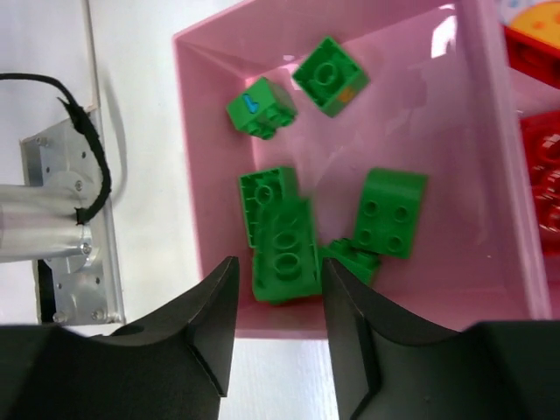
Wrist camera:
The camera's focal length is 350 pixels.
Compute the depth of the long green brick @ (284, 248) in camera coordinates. approx. 181 mm
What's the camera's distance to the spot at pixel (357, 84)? approx. 200 mm
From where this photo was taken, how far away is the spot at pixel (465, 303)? approx. 170 mm
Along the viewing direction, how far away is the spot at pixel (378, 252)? approx. 189 mm
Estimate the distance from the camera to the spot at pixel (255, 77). approx. 233 mm
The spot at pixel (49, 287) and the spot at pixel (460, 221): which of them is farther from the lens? the spot at pixel (49, 287)
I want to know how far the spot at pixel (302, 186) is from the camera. approx. 228 mm
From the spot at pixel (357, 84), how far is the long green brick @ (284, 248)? approx. 105 mm
